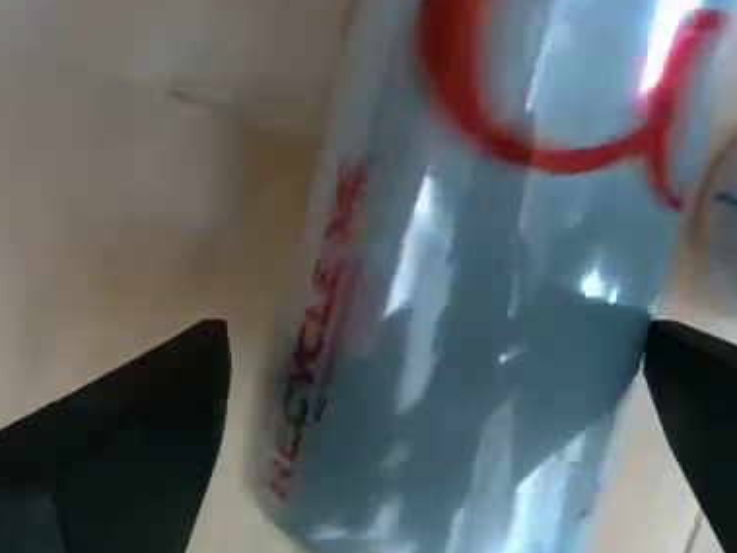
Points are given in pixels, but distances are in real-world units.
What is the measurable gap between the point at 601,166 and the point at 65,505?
0.250 ft

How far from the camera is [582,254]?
89 millimetres

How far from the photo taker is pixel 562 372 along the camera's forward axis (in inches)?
3.62

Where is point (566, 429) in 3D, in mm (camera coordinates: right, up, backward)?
(30, -23, -95)

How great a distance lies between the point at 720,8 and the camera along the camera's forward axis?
0.089m

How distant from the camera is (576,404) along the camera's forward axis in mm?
94

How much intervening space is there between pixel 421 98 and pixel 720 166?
0.356 feet

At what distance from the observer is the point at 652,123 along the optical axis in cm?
8.8

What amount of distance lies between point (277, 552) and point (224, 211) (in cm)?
8.3

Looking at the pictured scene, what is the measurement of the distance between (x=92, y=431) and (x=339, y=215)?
4.1 cm

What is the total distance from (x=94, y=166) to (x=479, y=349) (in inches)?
3.65

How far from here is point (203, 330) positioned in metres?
0.101

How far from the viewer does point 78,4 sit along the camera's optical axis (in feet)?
0.420

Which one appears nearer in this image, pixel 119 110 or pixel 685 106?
pixel 685 106

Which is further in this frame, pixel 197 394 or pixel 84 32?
pixel 84 32

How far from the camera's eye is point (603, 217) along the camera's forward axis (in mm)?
89

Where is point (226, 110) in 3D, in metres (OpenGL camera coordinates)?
(-0.030, 0.036, -0.136)

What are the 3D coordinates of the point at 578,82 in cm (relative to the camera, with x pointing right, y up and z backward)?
(2.8, 2.6, -8.2)

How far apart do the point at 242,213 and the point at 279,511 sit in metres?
0.068

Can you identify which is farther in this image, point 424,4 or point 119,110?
point 119,110

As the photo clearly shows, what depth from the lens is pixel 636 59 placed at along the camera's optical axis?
8.4 centimetres
